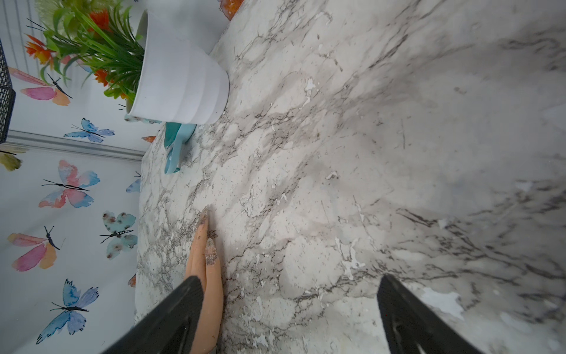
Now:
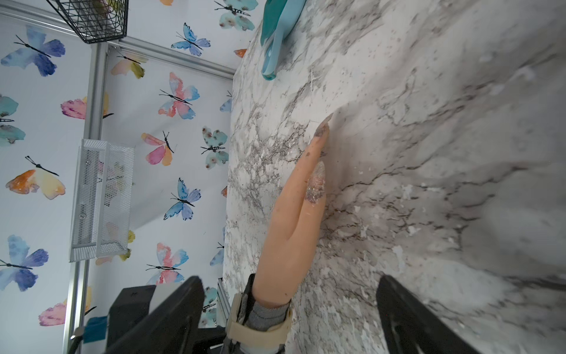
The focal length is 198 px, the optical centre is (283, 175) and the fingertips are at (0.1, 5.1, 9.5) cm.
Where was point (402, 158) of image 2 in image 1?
[253, 237]
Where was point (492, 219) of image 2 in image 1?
[286, 268]
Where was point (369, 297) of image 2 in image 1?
[250, 342]
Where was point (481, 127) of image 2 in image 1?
[277, 220]
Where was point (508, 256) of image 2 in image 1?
[293, 287]
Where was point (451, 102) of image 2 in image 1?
[266, 206]
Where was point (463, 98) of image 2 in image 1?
[269, 205]
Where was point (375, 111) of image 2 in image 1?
[239, 207]
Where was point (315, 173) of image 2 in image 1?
[208, 246]
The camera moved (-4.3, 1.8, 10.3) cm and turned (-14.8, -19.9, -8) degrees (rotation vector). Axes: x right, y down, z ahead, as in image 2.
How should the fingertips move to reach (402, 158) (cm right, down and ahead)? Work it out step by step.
In image 1: (253, 237)
Lens distortion: small
With the camera's turn undone = (253, 237) rotated by (14.8, 19.9, 8) degrees = (318, 184)
Parallax in x = 318 - 402 = -84 px
Pixels from centre = 318 - 283 = 35 px
Depth = (focal length × move right - pixels from centre × move ahead) / parallax = (198 × (-4.3) - 35 × 10.3) / (-84) = (-851.4 - 360.5) / (-84) = -1211.9 / (-84) = 14.4 cm
Right of the camera = (x - centre x) × depth / focal length = (402 - 283) × 14.4 / 198 = 8.7 cm
Down from the camera = (y - centre y) × depth / focal length = (158 - 175) × 14.4 / 198 = -1.2 cm
Offset = (right, down, depth) - fingertips = (8.7, -1.2, 14.4) - (0.1, 5.1, 9.5) = (8.6, -6.3, 4.9) cm
Between the fingers? no
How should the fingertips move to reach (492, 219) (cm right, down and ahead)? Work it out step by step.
In image 1: (286, 268)
Lens distortion: small
With the camera's turn undone = (286, 268) rotated by (14.8, 19.9, 8) degrees = (345, 219)
Parallax in x = 345 - 492 = -147 px
Pixels from centre = 345 - 283 = 62 px
Depth = (focal length × move right - pixels from centre × move ahead) / parallax = (198 × (-4.3) - 62 × 10.3) / (-147) = (-851.4 - 638.6) / (-147) = -1490 / (-147) = 10.1 cm
Right of the camera ≈ 10.6 cm
Down from the camera ≈ 2.1 cm
Offset = (right, down, depth) - fingertips = (10.6, 2.1, 10.1) - (0.1, 5.1, 9.5) = (10.5, -3.0, 0.6) cm
Between the fingers? no
